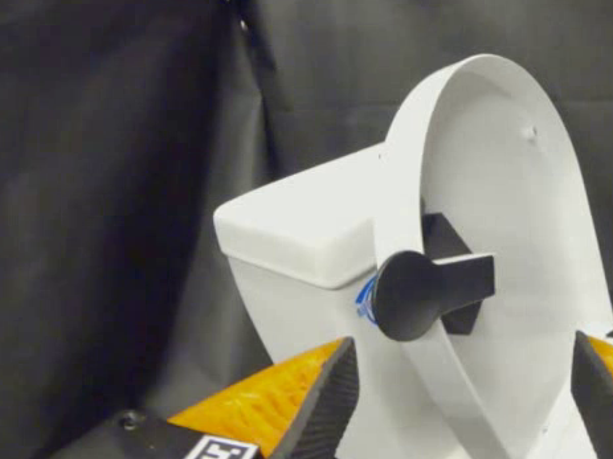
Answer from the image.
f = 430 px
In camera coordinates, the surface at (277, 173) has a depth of 29 in.
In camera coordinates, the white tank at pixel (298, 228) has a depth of 10 in.
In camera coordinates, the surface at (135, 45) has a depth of 19 in.
